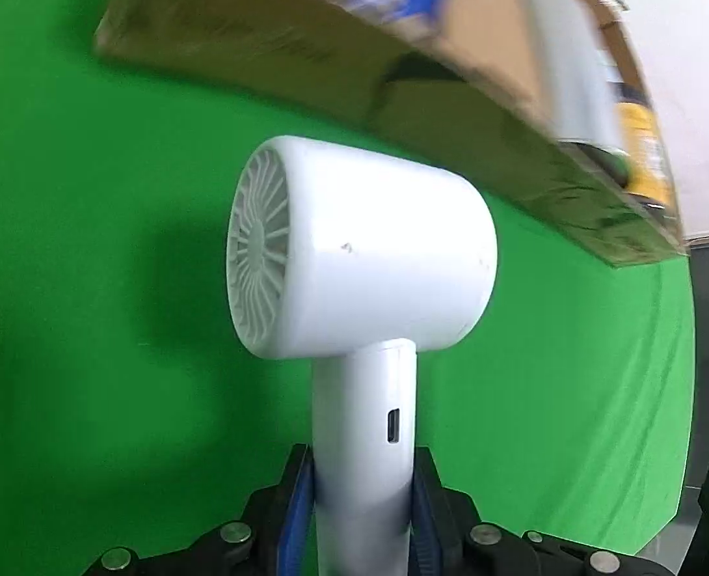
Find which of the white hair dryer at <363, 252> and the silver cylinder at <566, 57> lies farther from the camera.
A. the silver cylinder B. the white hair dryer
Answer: A
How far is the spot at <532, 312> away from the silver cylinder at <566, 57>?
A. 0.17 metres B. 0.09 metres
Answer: A
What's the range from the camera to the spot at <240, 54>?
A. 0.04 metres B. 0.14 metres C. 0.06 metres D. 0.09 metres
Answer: B
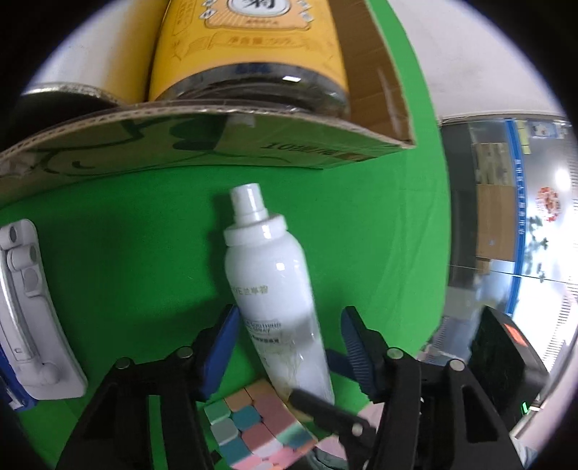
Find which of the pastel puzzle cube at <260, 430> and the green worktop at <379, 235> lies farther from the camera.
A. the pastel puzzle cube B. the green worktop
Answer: B
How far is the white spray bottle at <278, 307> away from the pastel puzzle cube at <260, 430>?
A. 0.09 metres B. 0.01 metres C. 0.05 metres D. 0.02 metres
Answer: A
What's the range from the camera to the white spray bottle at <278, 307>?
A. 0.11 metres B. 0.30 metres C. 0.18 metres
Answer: A
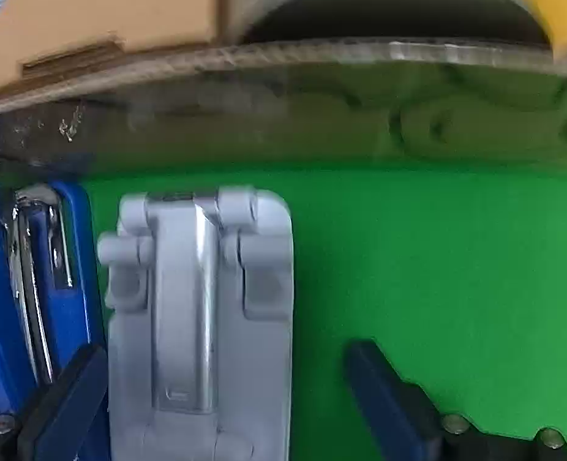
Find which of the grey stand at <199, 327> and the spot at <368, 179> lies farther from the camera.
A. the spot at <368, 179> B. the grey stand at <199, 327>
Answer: A
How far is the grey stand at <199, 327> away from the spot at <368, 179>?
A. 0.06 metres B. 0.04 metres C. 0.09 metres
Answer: C
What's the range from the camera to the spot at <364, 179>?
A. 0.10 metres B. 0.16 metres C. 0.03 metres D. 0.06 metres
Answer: B
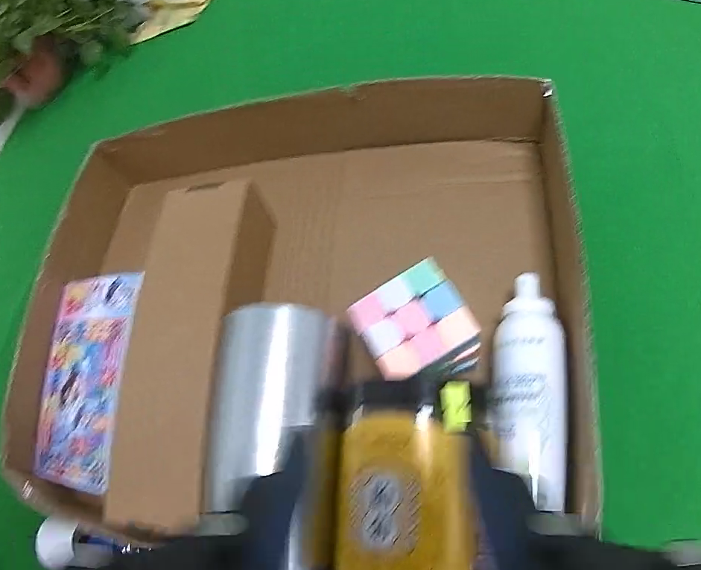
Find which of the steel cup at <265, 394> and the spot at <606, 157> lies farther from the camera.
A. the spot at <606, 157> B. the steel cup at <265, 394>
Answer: A
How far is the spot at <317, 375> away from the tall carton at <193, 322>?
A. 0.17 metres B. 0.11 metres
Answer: B
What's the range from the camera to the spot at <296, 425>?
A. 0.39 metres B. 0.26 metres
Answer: B
